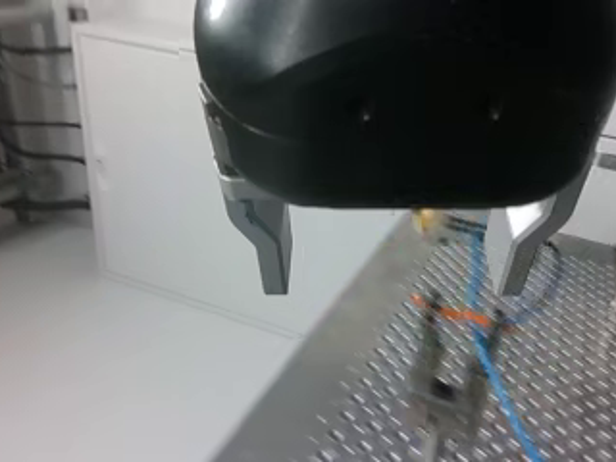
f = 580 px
how far away is the post near (449, 391) from the camera in this shot
=> 0.8 ft
distance camera point (91, 416)
=> 4.4 ft
Not the pixel distance, the real one: how far is the post near (449, 391) from point (56, 424)?
=> 4.2 ft
